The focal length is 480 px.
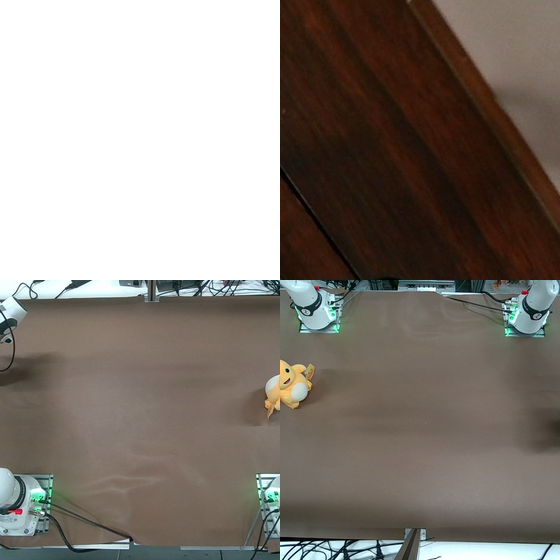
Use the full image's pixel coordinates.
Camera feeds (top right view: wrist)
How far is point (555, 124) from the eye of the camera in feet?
0.843

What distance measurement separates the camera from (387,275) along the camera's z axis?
228 millimetres

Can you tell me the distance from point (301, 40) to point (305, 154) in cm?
5.6

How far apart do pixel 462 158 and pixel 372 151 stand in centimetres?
5.1

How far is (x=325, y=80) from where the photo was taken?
0.777 ft

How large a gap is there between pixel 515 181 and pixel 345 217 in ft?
0.333

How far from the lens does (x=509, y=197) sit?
269 mm

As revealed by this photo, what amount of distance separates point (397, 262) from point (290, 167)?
0.228ft

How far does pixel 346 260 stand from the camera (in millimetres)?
221

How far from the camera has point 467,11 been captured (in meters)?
0.263

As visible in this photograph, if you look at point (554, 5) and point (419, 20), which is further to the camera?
point (419, 20)

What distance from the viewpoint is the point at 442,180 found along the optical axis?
0.253 meters

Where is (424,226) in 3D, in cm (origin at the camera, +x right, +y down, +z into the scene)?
(0.2, 4.4, 24.3)

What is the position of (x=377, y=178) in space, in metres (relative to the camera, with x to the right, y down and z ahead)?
(-0.021, 0.020, 0.237)

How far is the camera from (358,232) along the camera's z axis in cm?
22.7

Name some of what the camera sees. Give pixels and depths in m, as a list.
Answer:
- plain panel [425, 151]: 0.252 m

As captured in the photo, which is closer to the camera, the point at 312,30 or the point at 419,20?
the point at 312,30

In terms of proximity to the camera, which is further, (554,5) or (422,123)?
(422,123)
